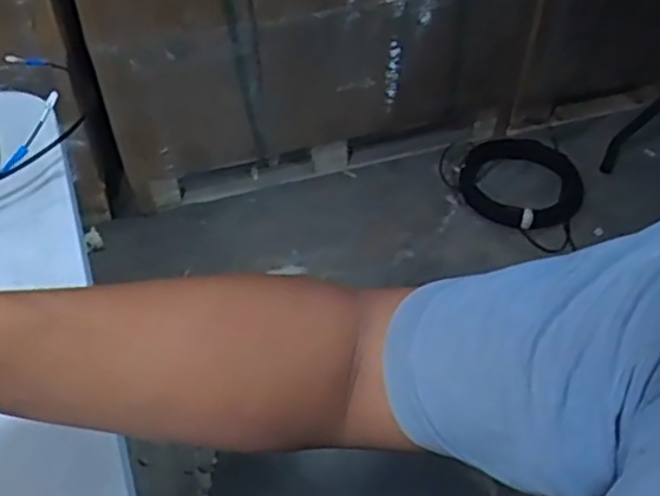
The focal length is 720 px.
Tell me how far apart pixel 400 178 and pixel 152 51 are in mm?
673

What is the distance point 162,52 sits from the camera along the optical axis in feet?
4.801

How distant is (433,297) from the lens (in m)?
0.366

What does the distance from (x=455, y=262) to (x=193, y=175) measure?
0.660 metres

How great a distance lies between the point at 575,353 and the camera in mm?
301

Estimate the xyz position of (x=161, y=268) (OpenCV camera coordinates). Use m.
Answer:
(-0.389, 0.048, 1.667)

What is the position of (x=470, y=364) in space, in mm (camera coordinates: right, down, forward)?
(64, 53, 329)

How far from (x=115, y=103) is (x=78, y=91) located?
0.290ft

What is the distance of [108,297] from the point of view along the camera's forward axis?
1.094ft

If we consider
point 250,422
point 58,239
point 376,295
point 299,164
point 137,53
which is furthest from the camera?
point 299,164

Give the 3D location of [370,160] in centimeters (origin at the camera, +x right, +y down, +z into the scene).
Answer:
(10.2, -22.4, 185.0)

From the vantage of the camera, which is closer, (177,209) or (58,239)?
(58,239)

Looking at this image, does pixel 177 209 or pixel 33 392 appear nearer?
pixel 33 392

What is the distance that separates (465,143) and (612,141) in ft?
1.173

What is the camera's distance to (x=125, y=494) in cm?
51.2

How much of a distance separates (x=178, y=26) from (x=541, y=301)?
126.6cm

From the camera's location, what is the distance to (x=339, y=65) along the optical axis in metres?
1.609

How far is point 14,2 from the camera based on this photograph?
1.306 m

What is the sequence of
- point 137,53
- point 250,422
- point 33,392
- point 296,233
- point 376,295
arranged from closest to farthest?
1. point 33,392
2. point 250,422
3. point 376,295
4. point 137,53
5. point 296,233

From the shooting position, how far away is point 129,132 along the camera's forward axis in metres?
1.608

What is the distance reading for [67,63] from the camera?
1.406m

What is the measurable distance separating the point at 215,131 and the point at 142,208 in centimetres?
27.7

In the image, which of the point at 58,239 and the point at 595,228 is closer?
the point at 58,239
